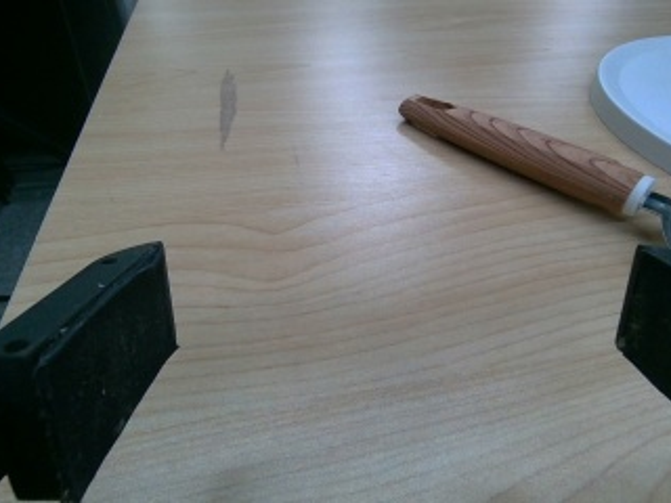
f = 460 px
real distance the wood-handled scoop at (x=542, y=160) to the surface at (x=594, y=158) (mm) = 20
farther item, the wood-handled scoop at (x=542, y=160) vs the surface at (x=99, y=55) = surface at (x=99, y=55)
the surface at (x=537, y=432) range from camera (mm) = 122
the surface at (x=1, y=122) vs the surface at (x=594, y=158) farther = surface at (x=1, y=122)
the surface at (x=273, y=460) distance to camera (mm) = 118
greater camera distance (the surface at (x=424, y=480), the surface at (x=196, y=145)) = surface at (x=196, y=145)
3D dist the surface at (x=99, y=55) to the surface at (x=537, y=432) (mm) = 1318
